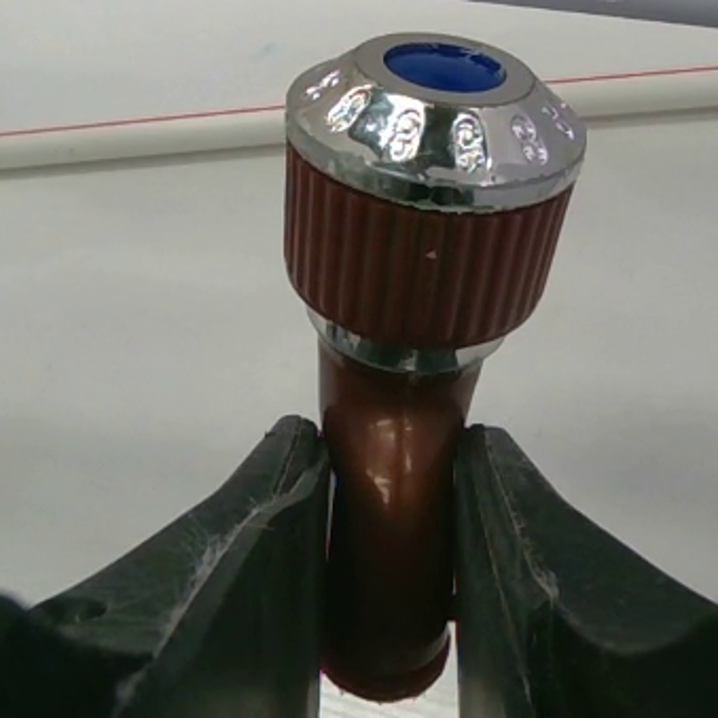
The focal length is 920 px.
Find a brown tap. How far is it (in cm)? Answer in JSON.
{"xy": [433, 138], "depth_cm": 10.2}
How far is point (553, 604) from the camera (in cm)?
7.4
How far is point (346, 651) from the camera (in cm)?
13.1
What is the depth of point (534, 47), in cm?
61.1
